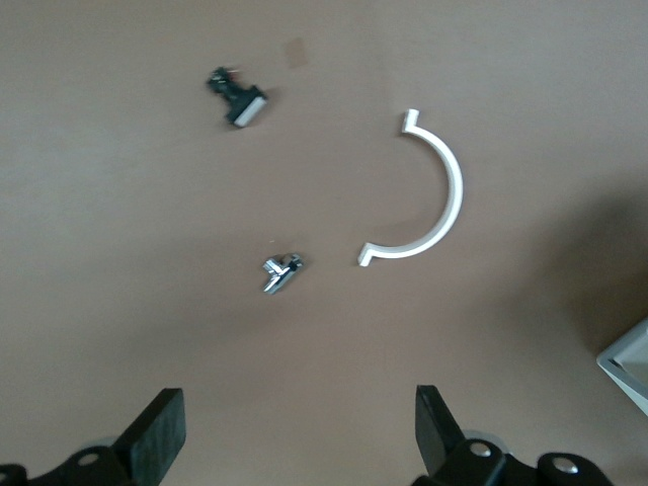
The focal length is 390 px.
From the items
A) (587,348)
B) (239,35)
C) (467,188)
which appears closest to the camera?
(239,35)

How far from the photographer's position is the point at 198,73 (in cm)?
44.7

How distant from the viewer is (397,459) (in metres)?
0.579

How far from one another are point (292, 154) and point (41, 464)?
1.900 feet

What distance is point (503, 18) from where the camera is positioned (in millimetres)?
437

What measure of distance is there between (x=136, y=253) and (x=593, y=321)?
0.614 m

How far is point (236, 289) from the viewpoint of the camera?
0.511 meters

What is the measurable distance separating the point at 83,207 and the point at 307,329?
12.67 inches

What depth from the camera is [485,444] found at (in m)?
0.104

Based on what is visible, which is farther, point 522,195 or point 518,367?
point 518,367

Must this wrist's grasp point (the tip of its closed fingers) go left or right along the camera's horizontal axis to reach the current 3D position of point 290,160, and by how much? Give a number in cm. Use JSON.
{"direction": "left", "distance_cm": 3.4}

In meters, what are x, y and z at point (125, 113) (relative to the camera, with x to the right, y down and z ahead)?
(-0.237, -0.157, 0.457)

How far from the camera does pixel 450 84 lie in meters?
0.454

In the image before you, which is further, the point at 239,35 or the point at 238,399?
the point at 238,399

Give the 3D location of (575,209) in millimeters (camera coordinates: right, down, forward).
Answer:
(314, -48, 491)

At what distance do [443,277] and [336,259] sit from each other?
0.142 metres

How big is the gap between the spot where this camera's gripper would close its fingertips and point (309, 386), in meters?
0.405

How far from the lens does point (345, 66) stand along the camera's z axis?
448 mm

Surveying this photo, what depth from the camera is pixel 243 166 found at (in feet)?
1.554

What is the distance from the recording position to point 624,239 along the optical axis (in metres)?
0.502

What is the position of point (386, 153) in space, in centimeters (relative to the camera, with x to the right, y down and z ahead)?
(7.1, -11.3, 47.2)

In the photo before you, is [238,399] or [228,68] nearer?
[228,68]

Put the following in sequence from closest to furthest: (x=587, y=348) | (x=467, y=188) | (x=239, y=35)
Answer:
(x=239, y=35), (x=467, y=188), (x=587, y=348)

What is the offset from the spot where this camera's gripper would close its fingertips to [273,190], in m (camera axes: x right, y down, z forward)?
(-0.055, -0.132, 0.317)

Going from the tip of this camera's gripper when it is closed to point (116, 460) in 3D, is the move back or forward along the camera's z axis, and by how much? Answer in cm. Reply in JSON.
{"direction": "back", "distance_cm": 6.0}

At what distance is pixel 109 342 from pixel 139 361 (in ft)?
0.153

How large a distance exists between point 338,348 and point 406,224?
0.191 metres
